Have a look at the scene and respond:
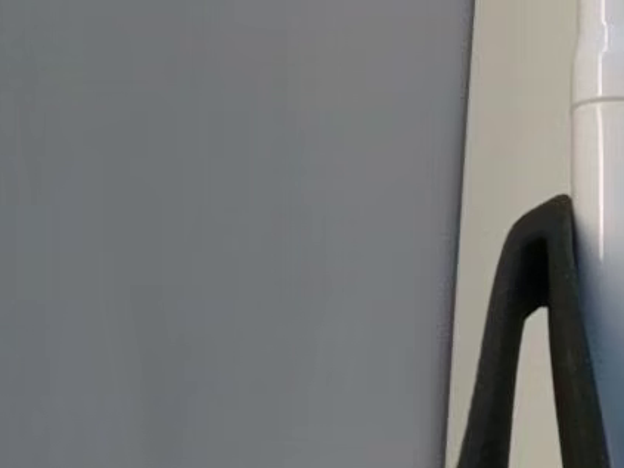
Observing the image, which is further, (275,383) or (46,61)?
(275,383)

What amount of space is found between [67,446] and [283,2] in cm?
11.0

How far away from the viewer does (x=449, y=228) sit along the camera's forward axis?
9.26 inches

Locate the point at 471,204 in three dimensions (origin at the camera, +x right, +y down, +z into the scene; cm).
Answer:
(3.8, -0.7, 22.3)

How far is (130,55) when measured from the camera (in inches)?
8.65

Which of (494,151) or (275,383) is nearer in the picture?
(494,151)

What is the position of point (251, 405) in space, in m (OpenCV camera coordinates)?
(-0.013, 0.041, 0.237)

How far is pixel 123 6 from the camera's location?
0.713 ft

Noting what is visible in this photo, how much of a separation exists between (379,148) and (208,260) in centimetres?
4.7

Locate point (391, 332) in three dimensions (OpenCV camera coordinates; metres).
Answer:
(0.020, 0.025, 0.240)

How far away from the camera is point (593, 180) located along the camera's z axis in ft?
0.374

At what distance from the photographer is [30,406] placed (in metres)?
0.229

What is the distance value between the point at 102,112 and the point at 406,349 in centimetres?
8.8

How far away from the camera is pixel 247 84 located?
0.734 feet

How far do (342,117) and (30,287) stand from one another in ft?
0.249

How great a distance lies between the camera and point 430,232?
0.235 metres

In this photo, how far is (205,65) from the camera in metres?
0.222

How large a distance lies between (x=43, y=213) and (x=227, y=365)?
0.051 meters

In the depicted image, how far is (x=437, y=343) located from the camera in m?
0.244

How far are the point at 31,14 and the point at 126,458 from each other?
0.323 ft
